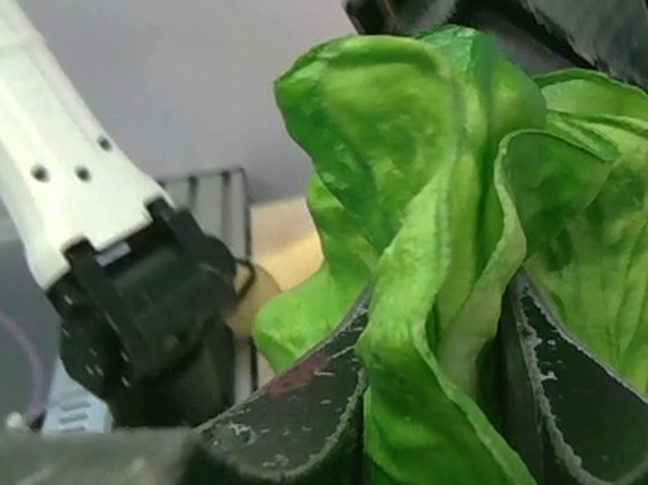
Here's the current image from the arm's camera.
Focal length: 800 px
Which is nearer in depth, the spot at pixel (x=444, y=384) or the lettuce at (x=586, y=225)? The spot at pixel (x=444, y=384).
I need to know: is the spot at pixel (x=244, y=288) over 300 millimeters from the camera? Yes.
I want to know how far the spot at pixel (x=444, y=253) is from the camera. About 102 millimeters.
